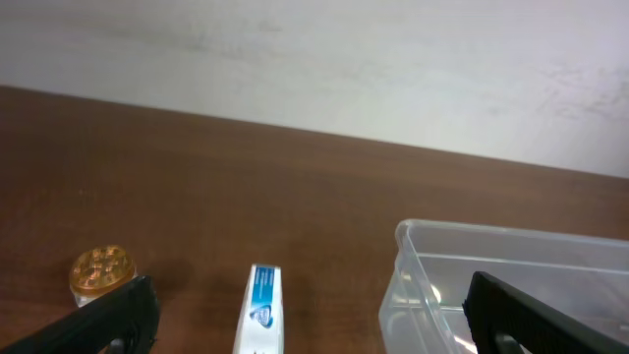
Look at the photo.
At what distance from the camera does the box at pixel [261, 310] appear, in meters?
0.220
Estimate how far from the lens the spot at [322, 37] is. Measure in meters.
0.547
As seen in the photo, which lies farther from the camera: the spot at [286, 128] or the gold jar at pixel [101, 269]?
spot at [286, 128]
